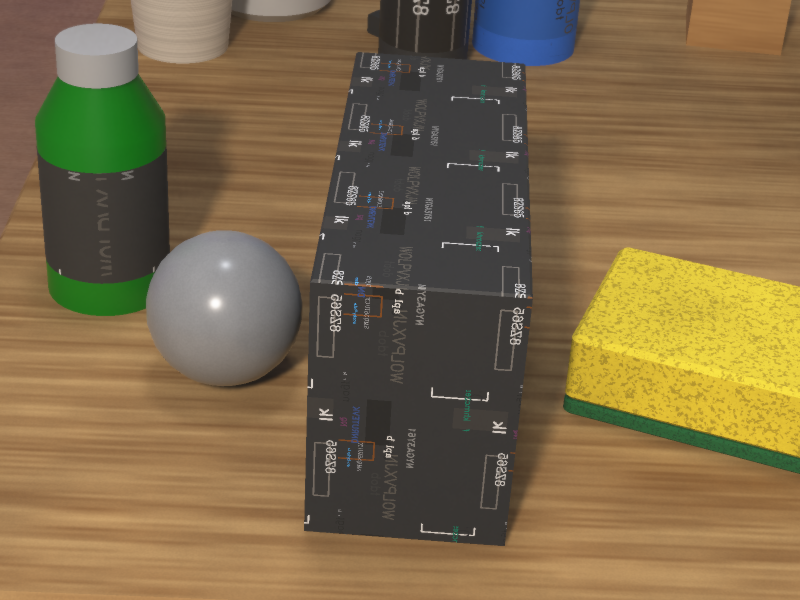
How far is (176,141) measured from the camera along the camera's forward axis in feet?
2.437

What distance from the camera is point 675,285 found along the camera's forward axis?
58.7 centimetres

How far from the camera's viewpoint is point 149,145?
0.583 metres

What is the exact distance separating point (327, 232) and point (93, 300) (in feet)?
0.527

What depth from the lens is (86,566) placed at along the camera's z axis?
19.25 inches

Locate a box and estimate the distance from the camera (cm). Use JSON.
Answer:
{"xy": [421, 304], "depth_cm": 45.9}

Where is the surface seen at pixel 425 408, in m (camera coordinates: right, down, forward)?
(0.008, 0.033, 0.479)

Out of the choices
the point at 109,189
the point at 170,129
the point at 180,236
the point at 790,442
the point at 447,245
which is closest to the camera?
the point at 447,245

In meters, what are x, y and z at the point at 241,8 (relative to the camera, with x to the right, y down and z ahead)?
(-0.088, -0.162, 0.867)

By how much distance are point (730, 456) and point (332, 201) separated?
0.174 m

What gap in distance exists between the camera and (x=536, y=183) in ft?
2.379

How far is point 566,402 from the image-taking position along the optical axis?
57.0cm

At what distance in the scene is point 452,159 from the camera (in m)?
0.528

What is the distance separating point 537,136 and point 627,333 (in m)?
0.230

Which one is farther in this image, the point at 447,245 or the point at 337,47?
the point at 337,47

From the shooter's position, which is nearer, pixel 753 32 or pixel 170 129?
pixel 170 129

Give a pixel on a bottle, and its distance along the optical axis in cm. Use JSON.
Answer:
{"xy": [102, 174], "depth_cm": 57.8}

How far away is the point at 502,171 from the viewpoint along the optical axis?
52.2cm

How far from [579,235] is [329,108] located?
16.5cm
